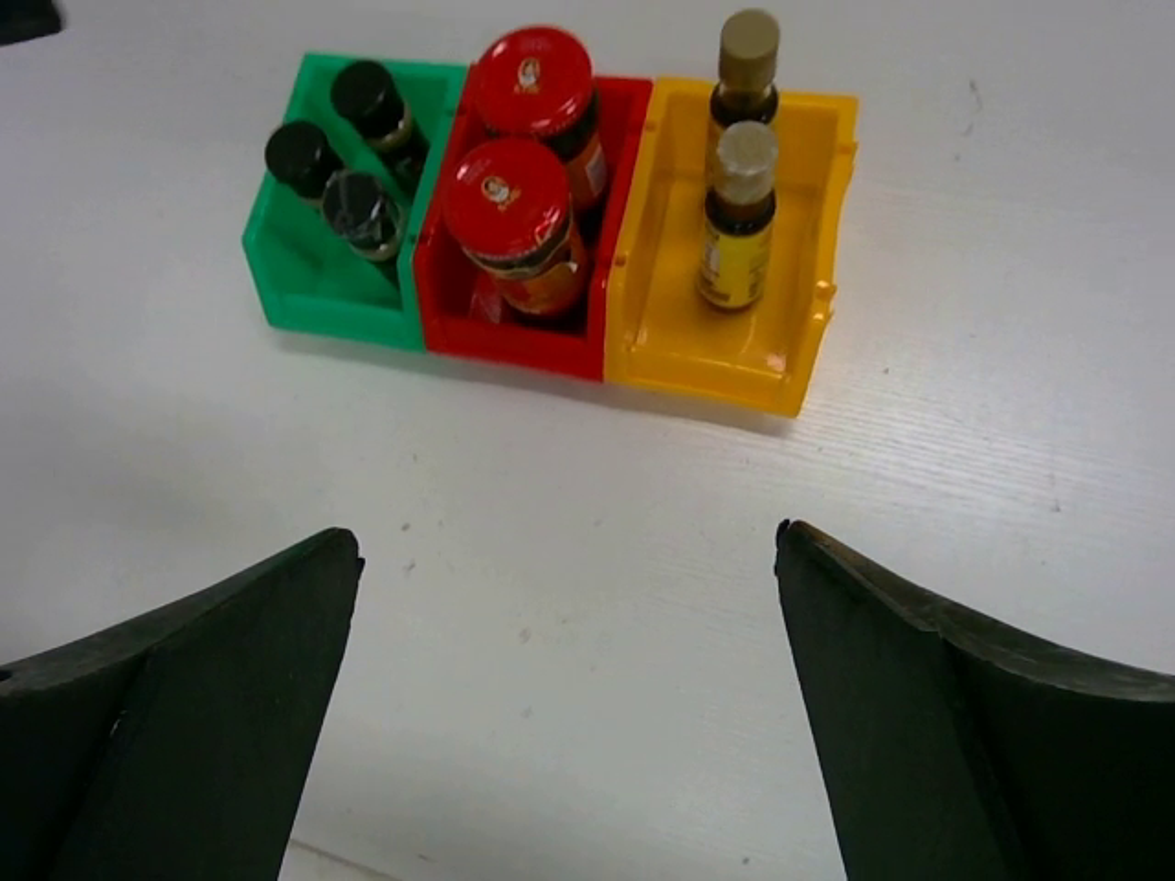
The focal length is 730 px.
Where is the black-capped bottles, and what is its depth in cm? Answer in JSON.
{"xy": [364, 211], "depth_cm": 41.3}
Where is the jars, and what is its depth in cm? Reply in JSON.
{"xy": [502, 200], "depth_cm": 36.3}
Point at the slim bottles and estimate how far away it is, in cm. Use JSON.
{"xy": [738, 219], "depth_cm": 36.5}
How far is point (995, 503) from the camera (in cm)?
41.9
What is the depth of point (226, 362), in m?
0.534
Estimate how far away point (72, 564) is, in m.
0.521
